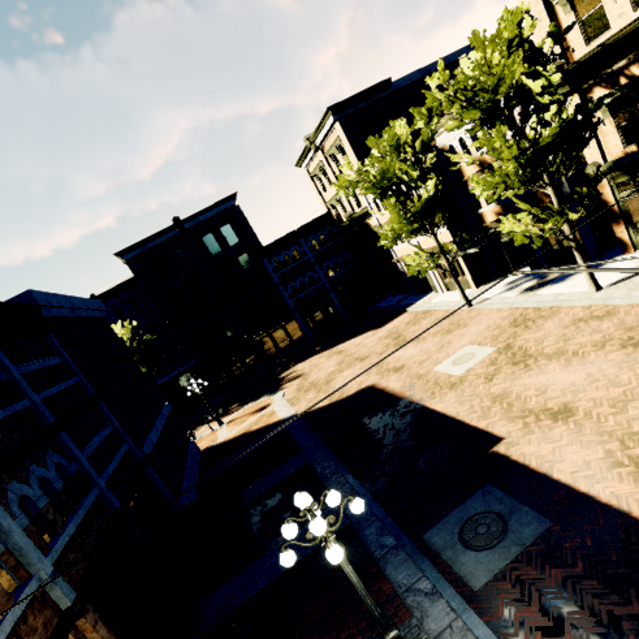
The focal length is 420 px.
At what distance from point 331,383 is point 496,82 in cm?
1628

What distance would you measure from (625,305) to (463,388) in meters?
6.21

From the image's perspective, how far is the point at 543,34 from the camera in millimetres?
16402

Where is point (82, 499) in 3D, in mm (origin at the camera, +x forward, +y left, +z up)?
(10485, 5894, -4515)

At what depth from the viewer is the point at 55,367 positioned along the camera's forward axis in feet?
44.6

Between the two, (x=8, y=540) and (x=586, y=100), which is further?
(x=586, y=100)

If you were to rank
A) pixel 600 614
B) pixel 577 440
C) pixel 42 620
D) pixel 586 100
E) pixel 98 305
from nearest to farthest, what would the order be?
pixel 600 614
pixel 42 620
pixel 577 440
pixel 586 100
pixel 98 305

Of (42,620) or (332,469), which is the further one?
(332,469)

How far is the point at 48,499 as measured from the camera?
29.4 ft

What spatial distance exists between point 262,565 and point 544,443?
26.9ft

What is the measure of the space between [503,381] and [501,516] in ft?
19.9

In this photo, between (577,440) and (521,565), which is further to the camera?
(577,440)

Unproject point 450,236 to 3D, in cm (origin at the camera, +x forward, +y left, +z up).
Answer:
(2492, -794, 494)

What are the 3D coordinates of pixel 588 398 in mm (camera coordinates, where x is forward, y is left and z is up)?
(10473, -7101, -2096)

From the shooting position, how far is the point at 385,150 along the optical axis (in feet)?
67.0

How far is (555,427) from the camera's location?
10168 mm

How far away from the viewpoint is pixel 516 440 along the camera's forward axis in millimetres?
10523

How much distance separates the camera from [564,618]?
19.7 feet

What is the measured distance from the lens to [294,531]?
5.88 meters

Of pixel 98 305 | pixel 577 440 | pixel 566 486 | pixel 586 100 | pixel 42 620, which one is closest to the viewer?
pixel 42 620

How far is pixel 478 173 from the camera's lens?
22.6 meters

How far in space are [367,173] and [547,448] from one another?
52.4 feet

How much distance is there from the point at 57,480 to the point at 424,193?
20.9 meters
